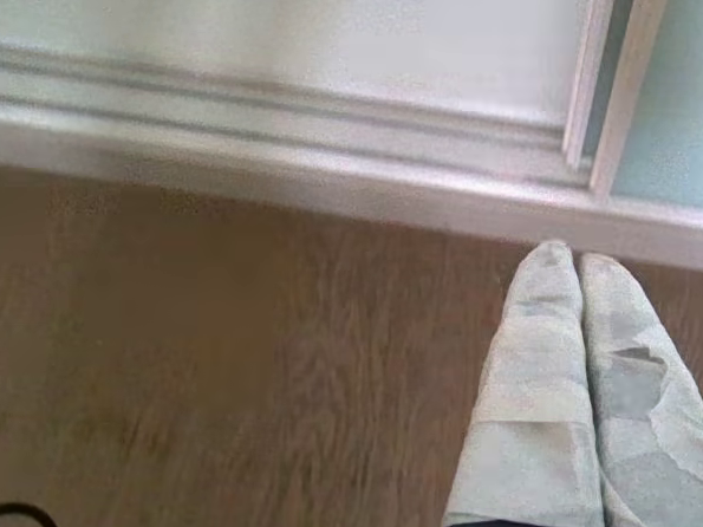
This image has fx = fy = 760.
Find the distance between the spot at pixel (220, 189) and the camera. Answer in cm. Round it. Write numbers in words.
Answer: seventy-seven centimetres
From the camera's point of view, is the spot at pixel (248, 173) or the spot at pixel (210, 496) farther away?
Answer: the spot at pixel (248, 173)
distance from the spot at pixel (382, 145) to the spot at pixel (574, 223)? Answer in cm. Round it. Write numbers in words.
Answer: nineteen centimetres
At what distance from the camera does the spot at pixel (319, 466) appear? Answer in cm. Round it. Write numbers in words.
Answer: sixty-four centimetres
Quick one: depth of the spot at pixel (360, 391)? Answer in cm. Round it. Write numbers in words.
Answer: sixty-seven centimetres
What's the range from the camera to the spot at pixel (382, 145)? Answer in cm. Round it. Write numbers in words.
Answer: seventy-one centimetres
